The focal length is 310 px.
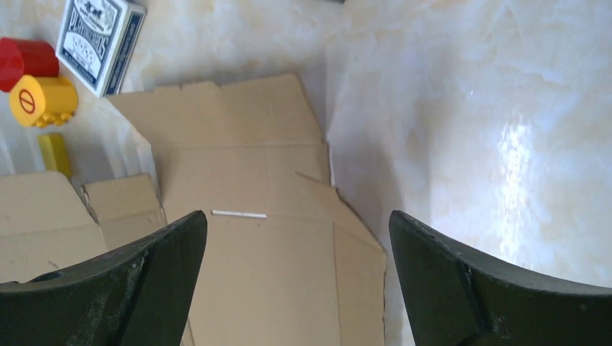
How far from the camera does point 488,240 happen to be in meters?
0.206

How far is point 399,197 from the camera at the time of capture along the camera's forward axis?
0.725 feet

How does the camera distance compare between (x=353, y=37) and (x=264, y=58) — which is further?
(x=264, y=58)

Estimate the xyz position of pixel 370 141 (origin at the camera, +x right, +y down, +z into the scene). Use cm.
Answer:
(4.5, -2.3, 21.8)

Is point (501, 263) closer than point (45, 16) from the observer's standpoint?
Yes

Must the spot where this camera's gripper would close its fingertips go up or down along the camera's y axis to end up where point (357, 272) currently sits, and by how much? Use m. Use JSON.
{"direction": "down", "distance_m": 0.057}

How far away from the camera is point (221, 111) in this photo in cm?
23.9

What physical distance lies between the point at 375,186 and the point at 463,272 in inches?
5.73

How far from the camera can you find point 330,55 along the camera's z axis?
0.213 metres

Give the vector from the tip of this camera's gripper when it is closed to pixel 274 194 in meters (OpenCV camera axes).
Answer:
(-0.022, -0.004, 0.112)

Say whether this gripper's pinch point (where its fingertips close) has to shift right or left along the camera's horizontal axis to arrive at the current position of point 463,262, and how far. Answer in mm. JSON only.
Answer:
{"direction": "right", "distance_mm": 48}

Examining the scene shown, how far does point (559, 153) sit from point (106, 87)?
0.350 metres

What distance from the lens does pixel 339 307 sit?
0.266 metres

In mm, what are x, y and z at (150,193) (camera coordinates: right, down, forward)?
(-146, 17, 291)

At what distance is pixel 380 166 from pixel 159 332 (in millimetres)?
167

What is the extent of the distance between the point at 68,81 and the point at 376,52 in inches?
12.34

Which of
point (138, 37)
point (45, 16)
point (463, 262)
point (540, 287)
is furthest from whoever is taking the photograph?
point (45, 16)

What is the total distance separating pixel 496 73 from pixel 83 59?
329mm

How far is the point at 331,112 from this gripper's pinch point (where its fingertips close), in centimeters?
10.1

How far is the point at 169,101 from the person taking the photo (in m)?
0.249

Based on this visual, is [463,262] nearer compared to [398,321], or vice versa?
[463,262]

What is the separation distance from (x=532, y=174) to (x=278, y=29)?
0.628 feet

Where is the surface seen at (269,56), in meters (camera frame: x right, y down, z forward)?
(-0.027, -0.088, 0.230)

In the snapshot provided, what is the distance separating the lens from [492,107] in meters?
0.185

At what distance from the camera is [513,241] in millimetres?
200

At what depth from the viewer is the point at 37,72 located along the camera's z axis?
0.990ft

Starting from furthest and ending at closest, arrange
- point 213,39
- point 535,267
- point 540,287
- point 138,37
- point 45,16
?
point 45,16 > point 138,37 > point 213,39 > point 535,267 > point 540,287
